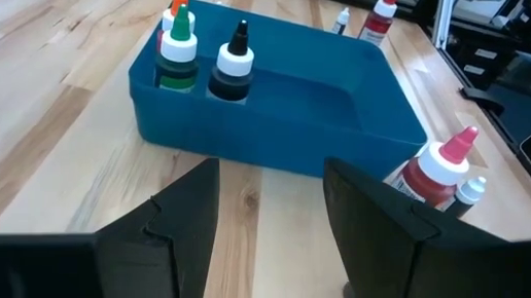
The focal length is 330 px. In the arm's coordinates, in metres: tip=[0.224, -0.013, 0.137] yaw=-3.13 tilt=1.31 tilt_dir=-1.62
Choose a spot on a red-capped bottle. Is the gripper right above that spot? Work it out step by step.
Red-capped bottle: at (432, 173)
Where the gripper would land: below the picture
Error right in the picture ≈ 0.129 m
Error up in the picture ≈ 0.079 m
Picture right, in the arm's axes = (cos(yaw), sin(yaw)) = (cos(-3.13), sin(-3.13)) = (-1.000, -0.012)
Picture up, in the arm's axes = (-sin(yaw), cos(yaw)) = (0.012, -1.000)
Move = error right × picture right + error up × picture up = 0.129 × (-1.000, -0.012) + 0.079 × (0.012, -1.000) = (-0.128, -0.081) m
Goal = tip + move = (0.224, -0.013) + (-0.128, -0.081) = (0.096, -0.094) m
Distance to move = √((-0.128)² + (-0.081)²) = 0.151 m
Lined up (within 0.02 m)? 0.151 ≥ 0.02, so no
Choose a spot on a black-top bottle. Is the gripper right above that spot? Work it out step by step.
Black-top bottle: at (228, 85)
Where the gripper would land: below the picture
Error right in the picture ≈ -0.009 m
Error up in the picture ≈ 0.145 m
Picture right, in the arm's axes = (cos(yaw), sin(yaw)) = (cos(-3.13), sin(-3.13)) = (-1.000, -0.012)
Picture up, in the arm's axes = (-sin(yaw), cos(yaw)) = (0.012, -1.000)
Move = error right × picture right + error up × picture up = -0.009 × (-1.000, -0.012) + 0.145 × (0.012, -1.000) = (0.011, -0.145) m
Goal = tip + move = (0.224, -0.013) + (0.011, -0.145) = (0.235, -0.158) m
Distance to move = √(0.011² + (-0.145)²) = 0.145 m
Lined up (within 0.02 m)? 0.145 ≥ 0.02, so no
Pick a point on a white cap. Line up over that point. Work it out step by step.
White cap: at (234, 65)
Where the gripper would land: below the picture
Error right in the picture ≈ -0.009 m
Error up in the picture ≈ 0.148 m
Picture right, in the arm's axes = (cos(yaw), sin(yaw)) = (cos(-3.13), sin(-3.13)) = (-1.000, -0.012)
Picture up, in the arm's axes = (-sin(yaw), cos(yaw)) = (0.012, -1.000)
Move = error right × picture right + error up × picture up = -0.009 × (-1.000, -0.012) + 0.148 × (0.012, -1.000) = (0.011, -0.148) m
Goal = tip + move = (0.224, -0.013) + (0.011, -0.148) = (0.235, -0.161) m
Distance to move = √(0.011² + (-0.148)²) = 0.148 m
Lined up before moving (within 0.02 m)? 0.148 ≥ 0.02, so no
